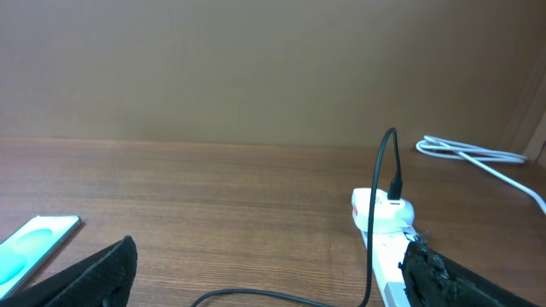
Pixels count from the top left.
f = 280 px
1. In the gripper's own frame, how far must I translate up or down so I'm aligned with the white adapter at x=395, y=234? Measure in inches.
It's 6.2 in down in the gripper's frame.
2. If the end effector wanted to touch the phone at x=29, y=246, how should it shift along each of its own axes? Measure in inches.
Move the gripper 11.5 in to the left, 6.7 in down and 7.1 in forward.
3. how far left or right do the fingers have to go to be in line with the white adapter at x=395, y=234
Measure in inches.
I'd say 6.0 in to the right.
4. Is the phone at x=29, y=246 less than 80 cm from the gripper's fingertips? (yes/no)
Yes
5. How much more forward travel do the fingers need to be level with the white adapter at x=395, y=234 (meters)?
About 0.193 m.
